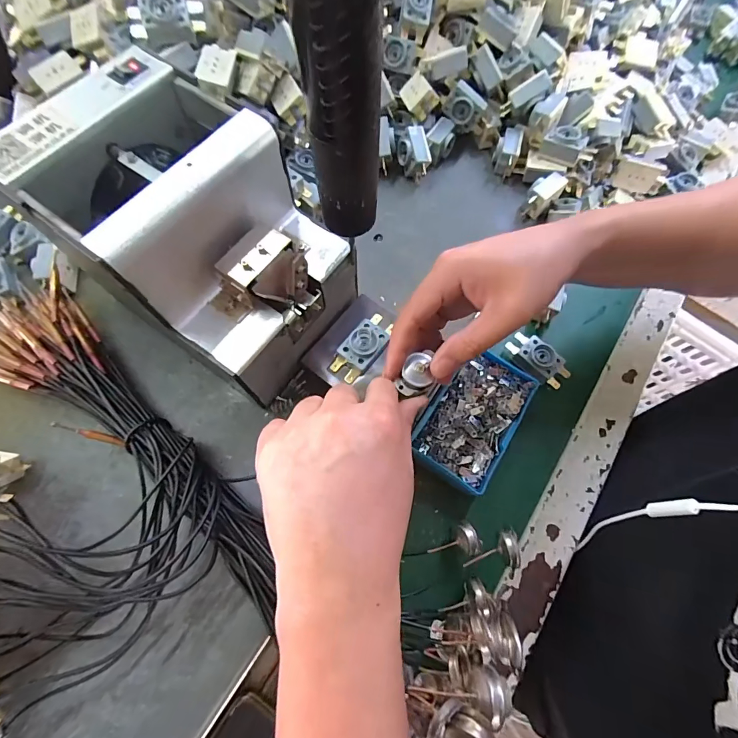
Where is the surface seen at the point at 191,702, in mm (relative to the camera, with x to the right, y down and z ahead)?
(-114, 214, 247)

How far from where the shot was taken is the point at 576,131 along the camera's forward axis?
36.6 cm

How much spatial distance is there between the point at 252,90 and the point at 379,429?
32.7 centimetres

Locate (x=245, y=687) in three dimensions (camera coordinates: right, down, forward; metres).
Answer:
(-0.085, 0.218, 0.265)

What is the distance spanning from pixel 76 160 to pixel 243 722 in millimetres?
372

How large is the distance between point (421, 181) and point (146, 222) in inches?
11.28

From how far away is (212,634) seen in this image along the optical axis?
0.260 m

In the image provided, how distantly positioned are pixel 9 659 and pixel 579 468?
43.3cm

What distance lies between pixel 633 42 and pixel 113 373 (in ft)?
2.071

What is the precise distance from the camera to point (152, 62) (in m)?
0.244

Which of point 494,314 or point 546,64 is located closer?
point 494,314

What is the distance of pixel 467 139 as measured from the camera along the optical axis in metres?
0.416

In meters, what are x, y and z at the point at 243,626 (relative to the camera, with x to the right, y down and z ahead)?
(-0.085, 0.176, 0.263)

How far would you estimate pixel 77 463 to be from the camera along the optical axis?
11.74 inches

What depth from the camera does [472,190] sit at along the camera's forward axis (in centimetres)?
39.8

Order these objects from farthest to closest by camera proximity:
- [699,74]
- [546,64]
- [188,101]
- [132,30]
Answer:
[699,74] → [546,64] → [132,30] → [188,101]

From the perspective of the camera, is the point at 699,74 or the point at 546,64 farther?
the point at 699,74

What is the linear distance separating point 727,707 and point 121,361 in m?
0.437

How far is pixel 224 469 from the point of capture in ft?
0.973

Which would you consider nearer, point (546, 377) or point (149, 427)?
point (149, 427)

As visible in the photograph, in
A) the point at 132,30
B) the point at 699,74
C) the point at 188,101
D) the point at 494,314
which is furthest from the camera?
the point at 699,74

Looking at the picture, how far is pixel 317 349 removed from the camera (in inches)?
12.07

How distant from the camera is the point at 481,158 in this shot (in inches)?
16.22
